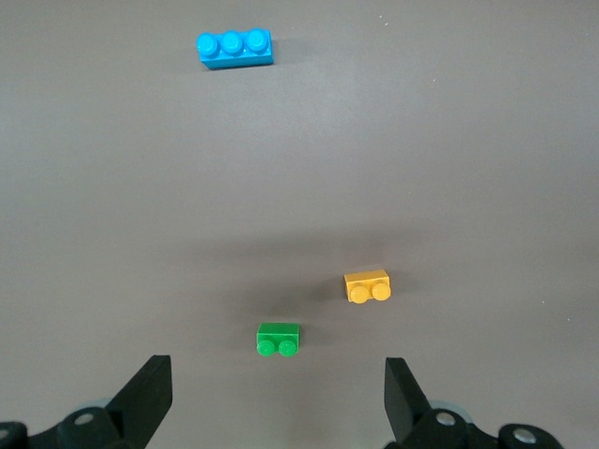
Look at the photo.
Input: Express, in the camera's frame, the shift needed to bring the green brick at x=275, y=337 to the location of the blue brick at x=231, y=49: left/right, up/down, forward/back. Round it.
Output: 5 cm left, 39 cm up and 9 cm back
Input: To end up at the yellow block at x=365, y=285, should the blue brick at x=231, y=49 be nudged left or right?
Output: Right
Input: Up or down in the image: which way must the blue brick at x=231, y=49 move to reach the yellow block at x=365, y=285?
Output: Down
